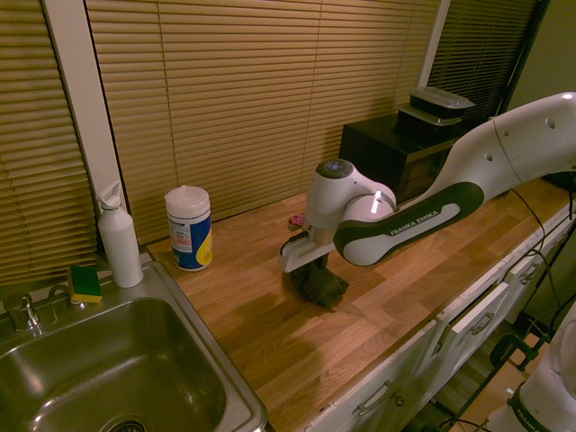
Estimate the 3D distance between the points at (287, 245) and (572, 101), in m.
0.520
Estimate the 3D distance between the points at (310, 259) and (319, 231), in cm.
10.2
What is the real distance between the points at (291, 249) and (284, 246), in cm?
1.8
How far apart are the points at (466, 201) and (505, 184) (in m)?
0.063
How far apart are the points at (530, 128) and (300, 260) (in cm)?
48.9
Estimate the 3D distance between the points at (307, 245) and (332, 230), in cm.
6.8
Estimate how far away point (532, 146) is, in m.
0.493
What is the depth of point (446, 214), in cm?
55.7
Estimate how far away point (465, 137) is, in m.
0.568
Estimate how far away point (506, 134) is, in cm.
51.2
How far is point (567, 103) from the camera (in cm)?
47.3
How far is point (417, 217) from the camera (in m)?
0.570
